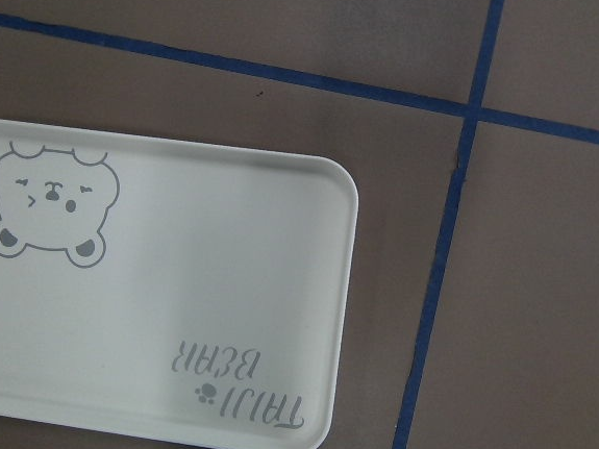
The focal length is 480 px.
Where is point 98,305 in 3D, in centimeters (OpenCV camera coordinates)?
(-15.4, 6.2, 37.0)

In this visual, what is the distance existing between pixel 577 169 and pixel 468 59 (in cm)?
11.5

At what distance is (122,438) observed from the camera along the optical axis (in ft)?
1.204

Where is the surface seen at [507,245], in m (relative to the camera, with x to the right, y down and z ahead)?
(0.155, 0.016, 0.356)

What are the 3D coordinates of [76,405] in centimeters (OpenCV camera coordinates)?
(-17.1, 13.9, 36.8)

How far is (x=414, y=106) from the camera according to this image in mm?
363

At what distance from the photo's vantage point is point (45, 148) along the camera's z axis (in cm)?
37.5

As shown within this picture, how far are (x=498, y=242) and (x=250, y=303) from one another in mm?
191

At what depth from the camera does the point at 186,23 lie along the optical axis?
0.374 meters

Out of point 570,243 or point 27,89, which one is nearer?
point 570,243

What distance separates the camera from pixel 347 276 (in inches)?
14.09

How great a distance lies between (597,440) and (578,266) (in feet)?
0.424

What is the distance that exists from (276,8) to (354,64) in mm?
73

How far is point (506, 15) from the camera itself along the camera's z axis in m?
0.361

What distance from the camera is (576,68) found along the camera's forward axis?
357mm

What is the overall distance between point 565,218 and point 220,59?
0.935 ft

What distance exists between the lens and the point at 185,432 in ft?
1.185

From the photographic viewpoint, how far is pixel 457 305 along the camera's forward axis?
357 mm
